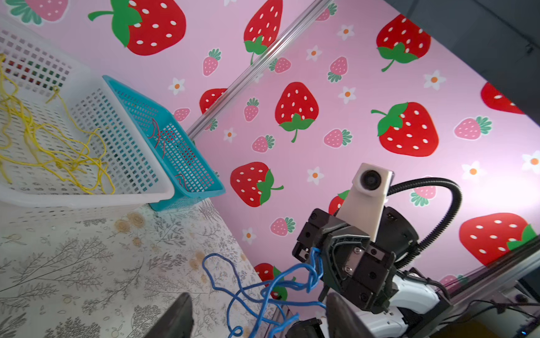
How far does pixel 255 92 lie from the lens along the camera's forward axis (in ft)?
2.926

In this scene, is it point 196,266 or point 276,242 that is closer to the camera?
point 196,266

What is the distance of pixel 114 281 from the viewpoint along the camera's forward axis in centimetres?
30.0

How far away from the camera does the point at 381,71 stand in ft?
2.563

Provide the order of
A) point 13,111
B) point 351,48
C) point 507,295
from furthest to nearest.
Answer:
1. point 351,48
2. point 507,295
3. point 13,111

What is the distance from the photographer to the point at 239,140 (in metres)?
0.878

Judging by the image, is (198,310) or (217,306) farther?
(217,306)

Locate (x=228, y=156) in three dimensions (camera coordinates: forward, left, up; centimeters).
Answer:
(87.8, 18.0, 4.4)

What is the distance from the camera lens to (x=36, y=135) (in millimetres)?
350

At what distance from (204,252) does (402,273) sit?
17.86 inches

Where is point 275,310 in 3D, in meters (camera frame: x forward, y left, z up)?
(0.648, -0.016, -0.430)

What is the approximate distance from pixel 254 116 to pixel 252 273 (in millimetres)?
566

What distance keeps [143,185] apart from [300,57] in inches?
29.08

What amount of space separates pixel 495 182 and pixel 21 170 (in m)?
1.107

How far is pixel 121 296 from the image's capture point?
0.960 feet

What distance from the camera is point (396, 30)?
0.792m

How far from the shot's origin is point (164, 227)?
475 mm

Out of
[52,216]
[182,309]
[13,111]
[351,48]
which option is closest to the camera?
[182,309]

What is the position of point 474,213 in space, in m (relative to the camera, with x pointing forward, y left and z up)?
(0.658, -0.623, -0.128)

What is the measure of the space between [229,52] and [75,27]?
42.7 centimetres

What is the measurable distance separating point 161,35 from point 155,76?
4.58 inches

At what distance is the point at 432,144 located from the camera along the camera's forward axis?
0.710 metres

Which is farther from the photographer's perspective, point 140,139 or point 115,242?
point 140,139
